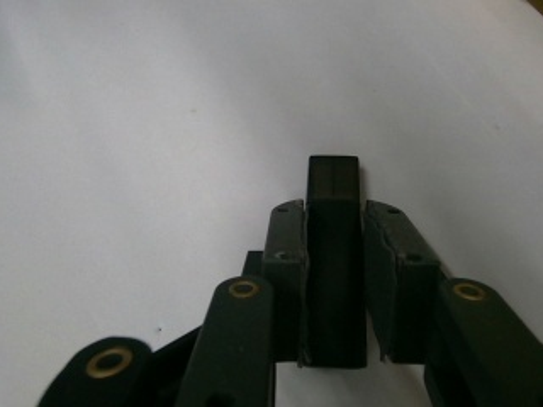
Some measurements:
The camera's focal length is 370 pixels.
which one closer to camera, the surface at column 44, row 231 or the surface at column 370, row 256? the surface at column 370, row 256
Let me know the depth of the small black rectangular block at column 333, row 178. 3.6 in
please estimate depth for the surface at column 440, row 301 2.5 in
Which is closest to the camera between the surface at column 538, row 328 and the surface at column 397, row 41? the surface at column 538, row 328
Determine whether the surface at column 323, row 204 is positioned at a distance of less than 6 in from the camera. yep
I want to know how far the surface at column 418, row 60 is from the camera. 5.2 in
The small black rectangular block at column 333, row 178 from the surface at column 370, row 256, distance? 0.9 in
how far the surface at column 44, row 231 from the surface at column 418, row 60 5.6 in
